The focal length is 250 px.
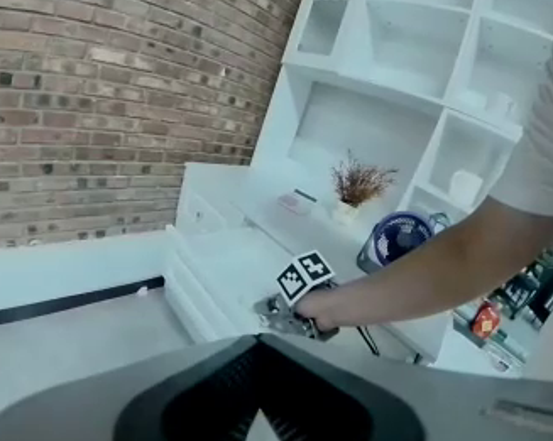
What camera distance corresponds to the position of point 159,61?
78.1 centimetres

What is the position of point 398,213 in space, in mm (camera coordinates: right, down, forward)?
(316, -16, 638)

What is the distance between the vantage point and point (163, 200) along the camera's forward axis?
1117mm

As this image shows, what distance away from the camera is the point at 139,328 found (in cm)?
104.8

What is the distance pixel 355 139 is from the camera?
1160 millimetres

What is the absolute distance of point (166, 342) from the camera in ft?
3.454

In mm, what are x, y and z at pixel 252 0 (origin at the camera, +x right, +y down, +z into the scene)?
(-79, -945, 883)

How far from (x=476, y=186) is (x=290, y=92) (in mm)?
877

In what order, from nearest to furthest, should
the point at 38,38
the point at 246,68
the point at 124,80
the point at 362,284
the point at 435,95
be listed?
1. the point at 362,284
2. the point at 38,38
3. the point at 124,80
4. the point at 435,95
5. the point at 246,68

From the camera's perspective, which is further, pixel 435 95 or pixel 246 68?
pixel 246 68

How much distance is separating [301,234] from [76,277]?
99.5cm

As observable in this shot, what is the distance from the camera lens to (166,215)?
1.180 m

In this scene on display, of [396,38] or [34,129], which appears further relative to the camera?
[396,38]

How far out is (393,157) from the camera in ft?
3.476

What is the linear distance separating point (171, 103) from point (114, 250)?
0.707 metres

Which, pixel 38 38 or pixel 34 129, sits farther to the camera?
pixel 34 129

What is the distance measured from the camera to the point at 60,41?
51.2 centimetres

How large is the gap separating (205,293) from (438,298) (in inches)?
16.04

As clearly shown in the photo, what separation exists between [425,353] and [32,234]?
1295 mm

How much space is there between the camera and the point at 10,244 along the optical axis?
0.672 metres

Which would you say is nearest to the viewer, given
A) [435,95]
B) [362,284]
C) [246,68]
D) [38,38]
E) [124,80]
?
[362,284]

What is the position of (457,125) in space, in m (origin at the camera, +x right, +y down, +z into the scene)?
(0.601, -0.304, 0.730)

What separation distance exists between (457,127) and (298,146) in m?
0.794
